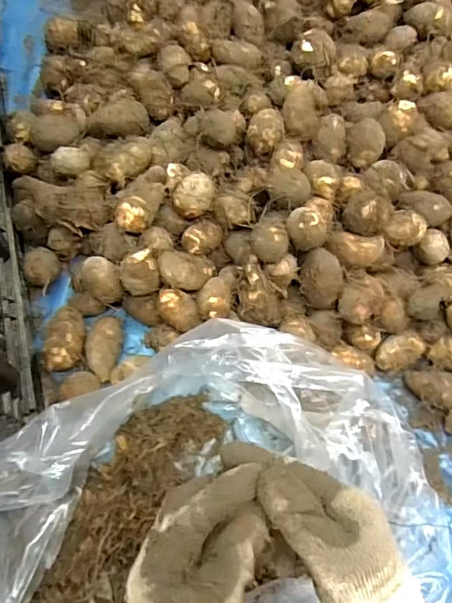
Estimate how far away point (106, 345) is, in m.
0.464
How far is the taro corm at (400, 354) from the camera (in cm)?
48.1
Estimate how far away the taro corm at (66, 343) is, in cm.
47.8
